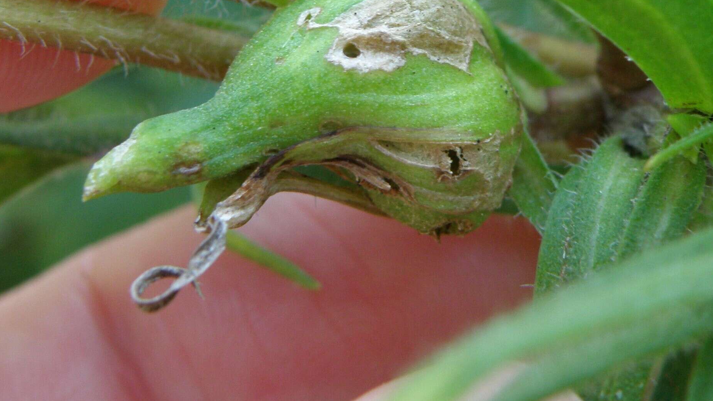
From the viewpoint of this shot, is the curled dried thread under 21 mm away?
no
Quick one: depth of the point at (401,4), in millimeters?
roughly 51 mm
how far away is the green plant gall from the camera in this shot
(Unit: millimeters)
roughly 50 mm
What's the spatial distance between the green plant gall at (344,112) and the curled dried thread at (179,273), in millimeters?
roughly 10 mm
What's the depth to the point at (269,145), in millimeters?
roughly 50 mm
I'd like the distance from the camera to the point at (405,38). (Unit: millimeters)
roughly 50 mm
Estimate the camera's range to the point at (287,104). (Unit: millimeters)
roughly 49 mm
